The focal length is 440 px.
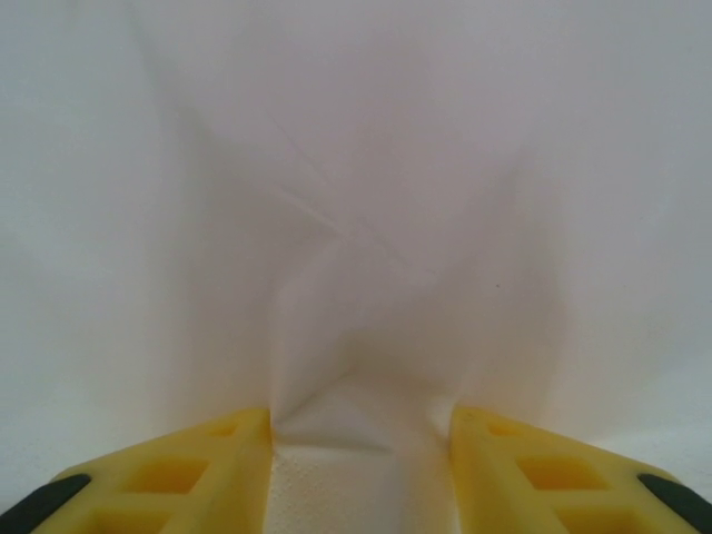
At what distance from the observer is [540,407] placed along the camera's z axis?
86mm

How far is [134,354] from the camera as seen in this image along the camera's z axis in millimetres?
82

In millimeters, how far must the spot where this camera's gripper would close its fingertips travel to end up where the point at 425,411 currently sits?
15

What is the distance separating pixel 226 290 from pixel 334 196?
2.6cm

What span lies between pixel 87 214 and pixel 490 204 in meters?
0.073

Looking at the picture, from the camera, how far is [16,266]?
7.9cm

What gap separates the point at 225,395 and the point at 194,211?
3.6cm

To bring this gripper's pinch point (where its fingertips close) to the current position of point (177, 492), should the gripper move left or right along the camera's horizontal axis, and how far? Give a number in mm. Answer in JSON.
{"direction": "left", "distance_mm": 30}

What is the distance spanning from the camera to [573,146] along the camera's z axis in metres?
0.078

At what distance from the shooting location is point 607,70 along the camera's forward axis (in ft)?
0.250

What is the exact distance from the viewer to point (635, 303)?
0.271ft

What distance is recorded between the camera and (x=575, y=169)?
3.09 inches

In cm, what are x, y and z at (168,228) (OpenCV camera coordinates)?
(-3.5, -0.6, 7.8)

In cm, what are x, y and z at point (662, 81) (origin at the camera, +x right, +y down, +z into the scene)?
(5.4, -3.2, 7.7)

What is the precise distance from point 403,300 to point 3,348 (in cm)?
7.7

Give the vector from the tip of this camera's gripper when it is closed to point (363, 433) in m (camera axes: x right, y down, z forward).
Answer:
(0.000, -0.002, -0.008)

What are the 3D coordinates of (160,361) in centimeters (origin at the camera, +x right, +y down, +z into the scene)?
(-3.8, 1.9, 8.2)

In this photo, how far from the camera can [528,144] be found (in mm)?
78

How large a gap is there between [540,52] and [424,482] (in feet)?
0.277

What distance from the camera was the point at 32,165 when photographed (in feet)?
0.250

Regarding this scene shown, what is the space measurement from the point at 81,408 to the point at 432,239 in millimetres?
75
